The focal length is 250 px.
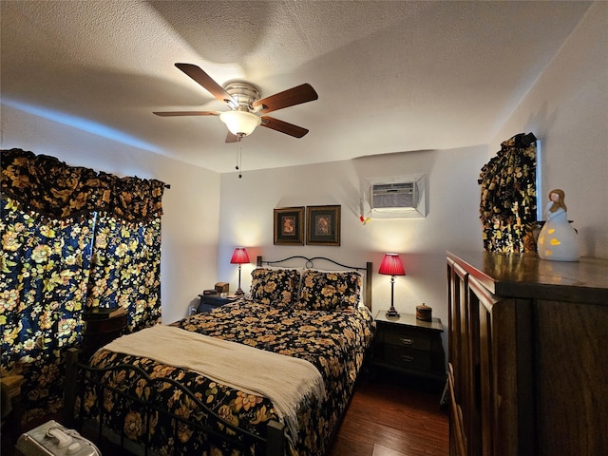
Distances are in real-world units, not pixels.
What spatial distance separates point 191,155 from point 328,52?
7.86 ft

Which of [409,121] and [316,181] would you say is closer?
[409,121]

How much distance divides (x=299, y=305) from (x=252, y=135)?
6.11ft

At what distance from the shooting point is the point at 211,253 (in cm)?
394

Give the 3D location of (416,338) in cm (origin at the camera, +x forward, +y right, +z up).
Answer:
(249, 110, -108)

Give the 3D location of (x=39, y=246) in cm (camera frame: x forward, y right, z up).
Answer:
(209, -217, -15)

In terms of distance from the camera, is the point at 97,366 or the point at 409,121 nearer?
the point at 97,366

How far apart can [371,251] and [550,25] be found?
90.8 inches

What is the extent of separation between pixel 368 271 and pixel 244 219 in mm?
1994

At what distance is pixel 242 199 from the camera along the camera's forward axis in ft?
12.9

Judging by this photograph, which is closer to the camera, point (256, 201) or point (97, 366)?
point (97, 366)

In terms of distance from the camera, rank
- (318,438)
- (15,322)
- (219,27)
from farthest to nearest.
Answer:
1. (15,322)
2. (318,438)
3. (219,27)

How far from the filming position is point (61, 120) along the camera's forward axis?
7.36ft

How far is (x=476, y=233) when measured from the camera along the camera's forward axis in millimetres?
2670

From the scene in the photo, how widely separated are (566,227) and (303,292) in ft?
7.61

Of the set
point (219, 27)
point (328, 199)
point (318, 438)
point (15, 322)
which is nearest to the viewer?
point (219, 27)

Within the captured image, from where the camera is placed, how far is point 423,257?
9.34 ft

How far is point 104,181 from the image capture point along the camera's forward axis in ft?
8.24

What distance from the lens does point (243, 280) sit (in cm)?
382

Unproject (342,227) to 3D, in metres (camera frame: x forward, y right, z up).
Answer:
(3.27, 0.49, 0.01)

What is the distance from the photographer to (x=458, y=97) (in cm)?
176

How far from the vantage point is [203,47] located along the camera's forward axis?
4.38 feet

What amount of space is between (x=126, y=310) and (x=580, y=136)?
368 cm
